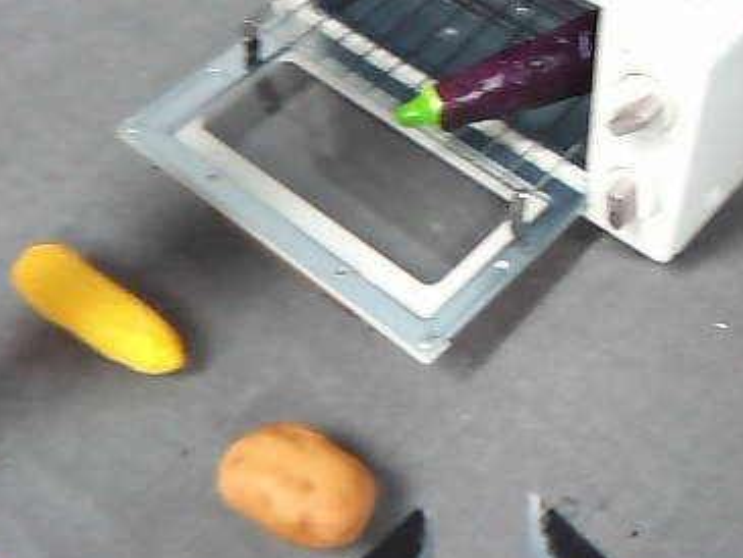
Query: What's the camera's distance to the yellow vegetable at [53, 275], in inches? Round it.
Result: 23 in
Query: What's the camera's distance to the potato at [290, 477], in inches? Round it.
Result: 20 in
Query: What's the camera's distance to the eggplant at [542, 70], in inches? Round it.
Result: 22 in
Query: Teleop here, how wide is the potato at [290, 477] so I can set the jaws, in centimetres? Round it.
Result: 6 cm
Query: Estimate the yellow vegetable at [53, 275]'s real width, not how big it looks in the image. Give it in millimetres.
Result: 40 mm
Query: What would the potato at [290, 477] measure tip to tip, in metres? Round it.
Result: 0.09 m
